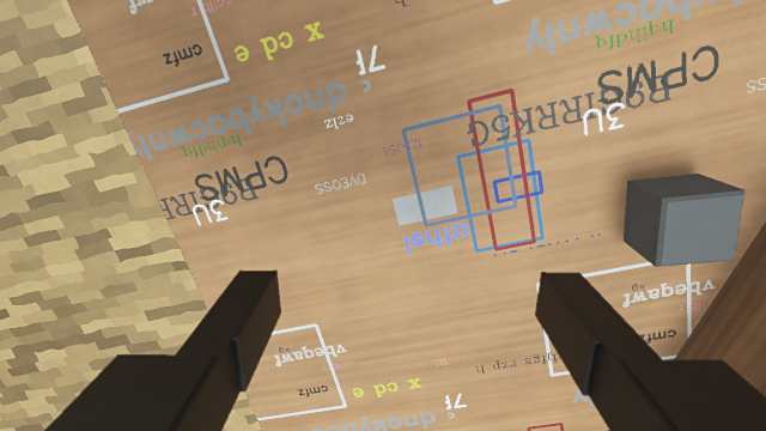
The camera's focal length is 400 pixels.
### What side-to-side motion aligns the claw with the block? Roughly is fine.
Laterally, the block lies away from the gripper tips by 4 inches right.

### Would you say the surface at (285, 430) is left or right of the gripper?
To center on the surface at (285, 430), the arm must translate left.

### Gripper needs to go left or right to reach the surface at (590, 126)?
Compared with the jaws, the surface at (590, 126) is off to the right.

